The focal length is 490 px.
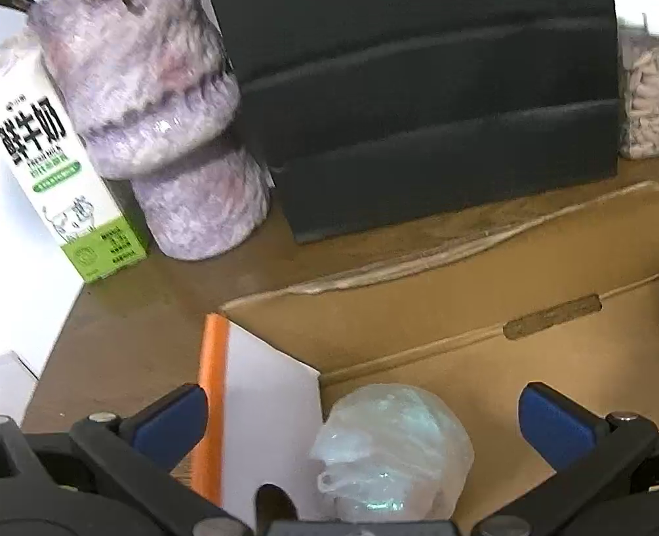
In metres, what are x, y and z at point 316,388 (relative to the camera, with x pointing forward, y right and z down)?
(0.249, -0.007, 0.062)

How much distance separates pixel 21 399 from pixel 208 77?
77.3 centimetres

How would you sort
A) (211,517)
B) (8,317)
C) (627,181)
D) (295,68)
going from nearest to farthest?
(211,517), (295,68), (627,181), (8,317)

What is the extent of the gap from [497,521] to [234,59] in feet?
0.984

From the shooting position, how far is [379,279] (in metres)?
0.223

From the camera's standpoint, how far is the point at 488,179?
0.336 m

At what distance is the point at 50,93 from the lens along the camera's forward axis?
1.072 feet

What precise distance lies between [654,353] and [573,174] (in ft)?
0.544

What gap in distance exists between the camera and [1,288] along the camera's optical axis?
0.595 m

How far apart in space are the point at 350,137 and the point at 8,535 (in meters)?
0.308

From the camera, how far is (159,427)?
0.369ft

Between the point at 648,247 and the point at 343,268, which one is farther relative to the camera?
the point at 343,268

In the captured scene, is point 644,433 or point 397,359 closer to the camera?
point 644,433

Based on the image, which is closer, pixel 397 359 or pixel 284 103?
pixel 397 359

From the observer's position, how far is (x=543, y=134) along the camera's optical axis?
0.312 m

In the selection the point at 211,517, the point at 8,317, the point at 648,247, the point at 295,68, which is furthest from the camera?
the point at 8,317

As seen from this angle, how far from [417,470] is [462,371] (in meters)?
0.086

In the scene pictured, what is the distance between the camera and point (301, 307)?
230 millimetres

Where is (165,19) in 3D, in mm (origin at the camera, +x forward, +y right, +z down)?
(280, -110, -162)

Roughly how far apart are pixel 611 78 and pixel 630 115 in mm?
46

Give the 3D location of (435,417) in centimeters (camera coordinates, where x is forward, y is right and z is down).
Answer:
(18.2, 4.1, 5.8)

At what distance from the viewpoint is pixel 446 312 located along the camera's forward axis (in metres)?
0.243

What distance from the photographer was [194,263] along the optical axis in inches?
15.77
